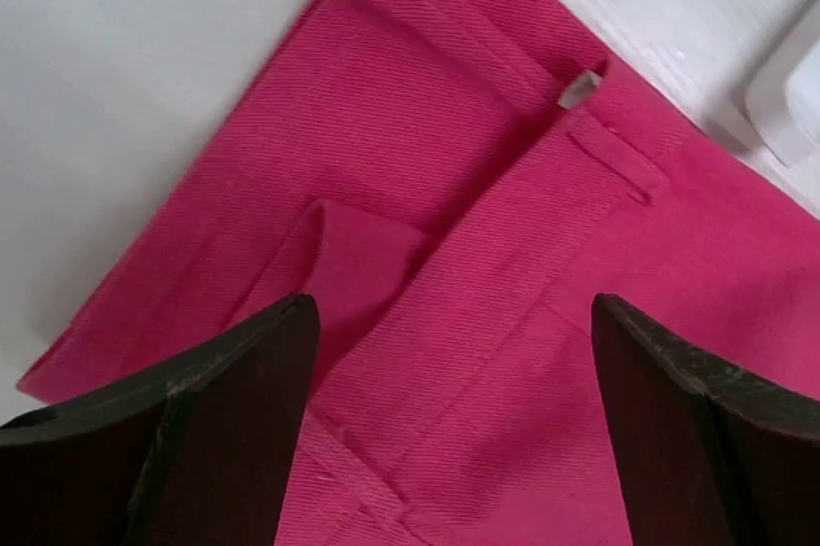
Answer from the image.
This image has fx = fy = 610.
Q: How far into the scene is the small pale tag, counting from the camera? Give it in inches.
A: 8.5in
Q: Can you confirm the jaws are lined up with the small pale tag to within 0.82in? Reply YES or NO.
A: NO
